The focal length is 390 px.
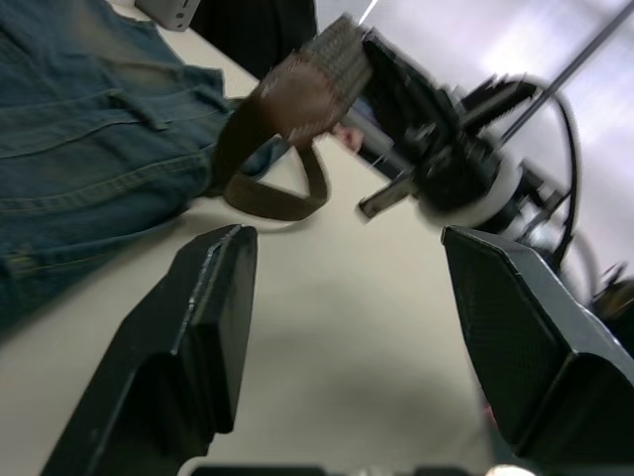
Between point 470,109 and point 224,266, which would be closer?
point 224,266

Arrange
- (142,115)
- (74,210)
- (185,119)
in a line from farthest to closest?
(185,119), (142,115), (74,210)

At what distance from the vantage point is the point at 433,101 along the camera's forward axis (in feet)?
0.737

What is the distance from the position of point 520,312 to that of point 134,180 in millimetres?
262

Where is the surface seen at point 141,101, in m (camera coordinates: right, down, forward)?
(-0.160, -0.126, 0.362)

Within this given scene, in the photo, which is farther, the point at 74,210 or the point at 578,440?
the point at 74,210

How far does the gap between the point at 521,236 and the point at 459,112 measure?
0.093 m

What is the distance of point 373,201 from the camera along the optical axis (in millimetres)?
280

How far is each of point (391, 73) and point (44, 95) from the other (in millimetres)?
244

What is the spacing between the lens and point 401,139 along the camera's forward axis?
239mm

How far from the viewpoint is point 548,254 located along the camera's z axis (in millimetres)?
259

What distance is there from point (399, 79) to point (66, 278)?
0.206 metres

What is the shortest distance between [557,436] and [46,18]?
478 mm

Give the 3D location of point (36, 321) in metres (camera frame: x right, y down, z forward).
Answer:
(-0.130, 0.040, 0.183)

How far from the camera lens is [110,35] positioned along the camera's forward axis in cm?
43.0

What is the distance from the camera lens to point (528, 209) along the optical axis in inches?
10.48

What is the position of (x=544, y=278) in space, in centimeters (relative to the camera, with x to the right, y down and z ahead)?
(4.0, 0.7, 6.7)

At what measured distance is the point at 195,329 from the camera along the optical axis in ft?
0.190

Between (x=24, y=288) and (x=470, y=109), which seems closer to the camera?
(x=24, y=288)

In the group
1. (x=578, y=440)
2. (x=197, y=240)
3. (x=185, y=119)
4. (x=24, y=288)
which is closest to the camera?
(x=578, y=440)

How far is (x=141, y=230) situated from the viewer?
25.5 centimetres

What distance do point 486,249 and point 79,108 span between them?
1.009 feet

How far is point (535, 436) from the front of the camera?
64 millimetres
